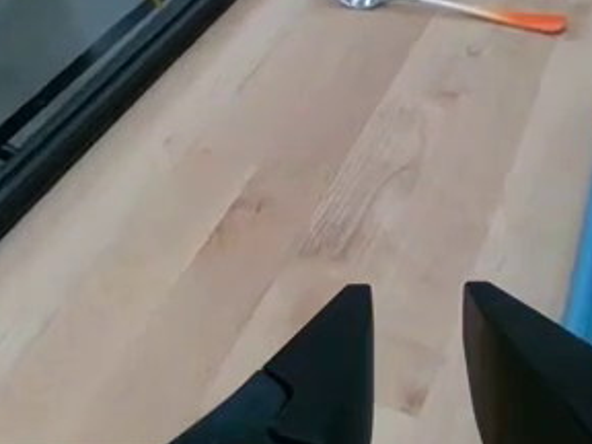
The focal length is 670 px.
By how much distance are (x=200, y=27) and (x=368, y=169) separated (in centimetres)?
20.3

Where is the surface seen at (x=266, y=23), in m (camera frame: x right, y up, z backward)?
(-0.022, 0.154, -0.513)

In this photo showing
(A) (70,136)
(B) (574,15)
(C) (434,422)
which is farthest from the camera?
(B) (574,15)

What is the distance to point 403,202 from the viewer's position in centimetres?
37.6

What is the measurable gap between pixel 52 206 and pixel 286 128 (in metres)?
0.150

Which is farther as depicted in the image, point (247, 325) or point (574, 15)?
point (574, 15)

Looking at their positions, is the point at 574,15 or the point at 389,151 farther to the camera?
the point at 574,15

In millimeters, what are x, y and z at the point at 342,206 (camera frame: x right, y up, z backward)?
(27, 9, -381)

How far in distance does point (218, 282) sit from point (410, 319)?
0.102 m

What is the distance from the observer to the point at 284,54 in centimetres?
48.3

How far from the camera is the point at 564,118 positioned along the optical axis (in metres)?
0.405

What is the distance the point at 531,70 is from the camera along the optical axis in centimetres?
44.0

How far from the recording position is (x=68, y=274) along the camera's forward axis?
14.71 inches

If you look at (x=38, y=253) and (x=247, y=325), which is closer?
(x=247, y=325)

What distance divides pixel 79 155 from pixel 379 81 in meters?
0.203

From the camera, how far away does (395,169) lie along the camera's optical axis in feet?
1.293

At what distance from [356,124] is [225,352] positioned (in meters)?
0.174

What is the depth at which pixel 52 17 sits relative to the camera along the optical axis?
2397mm

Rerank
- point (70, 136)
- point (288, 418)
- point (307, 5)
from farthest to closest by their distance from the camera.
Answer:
point (307, 5)
point (70, 136)
point (288, 418)

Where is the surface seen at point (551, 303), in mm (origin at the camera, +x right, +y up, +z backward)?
(126, -40, -321)

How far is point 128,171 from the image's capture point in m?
0.421

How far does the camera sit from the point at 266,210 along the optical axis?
0.386m

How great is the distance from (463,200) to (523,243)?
0.043 meters
